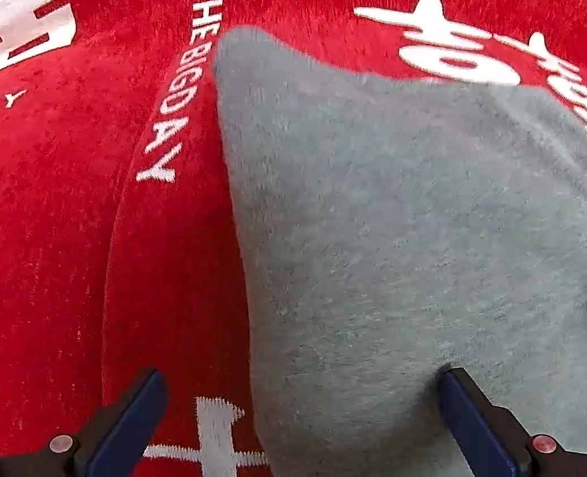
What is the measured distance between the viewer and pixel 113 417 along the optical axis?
7.7 centimetres

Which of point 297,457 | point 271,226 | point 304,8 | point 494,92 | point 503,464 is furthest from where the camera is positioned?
point 304,8

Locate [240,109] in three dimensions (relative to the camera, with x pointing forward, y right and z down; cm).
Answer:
(15.4, -2.5, -6.1)

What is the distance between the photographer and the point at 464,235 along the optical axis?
127 millimetres

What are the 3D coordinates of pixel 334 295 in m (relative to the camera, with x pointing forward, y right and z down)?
(0.119, 0.014, 0.020)

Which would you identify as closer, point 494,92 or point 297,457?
point 297,457

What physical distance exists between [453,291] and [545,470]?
0.248 ft

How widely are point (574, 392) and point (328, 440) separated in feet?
0.36

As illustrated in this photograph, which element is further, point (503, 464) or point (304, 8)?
point (304, 8)

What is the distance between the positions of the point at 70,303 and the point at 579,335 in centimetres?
26.7

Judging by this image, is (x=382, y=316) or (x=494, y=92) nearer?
(x=382, y=316)

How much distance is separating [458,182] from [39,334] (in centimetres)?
23.5

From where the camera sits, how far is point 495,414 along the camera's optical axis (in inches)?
2.98

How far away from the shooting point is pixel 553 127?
162 millimetres

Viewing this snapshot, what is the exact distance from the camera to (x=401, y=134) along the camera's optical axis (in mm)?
147

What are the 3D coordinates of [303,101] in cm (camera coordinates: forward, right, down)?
(15.3, 0.4, -6.4)

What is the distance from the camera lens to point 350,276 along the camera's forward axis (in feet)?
0.40

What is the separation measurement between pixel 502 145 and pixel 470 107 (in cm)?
3.2

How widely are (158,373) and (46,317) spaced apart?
0.384ft

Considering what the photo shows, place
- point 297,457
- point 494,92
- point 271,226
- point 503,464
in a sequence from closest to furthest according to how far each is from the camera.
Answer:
1. point 503,464
2. point 297,457
3. point 271,226
4. point 494,92

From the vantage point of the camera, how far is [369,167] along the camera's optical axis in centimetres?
13.7

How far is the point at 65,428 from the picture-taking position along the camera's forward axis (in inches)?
5.49

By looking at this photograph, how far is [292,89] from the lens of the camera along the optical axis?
0.514 ft
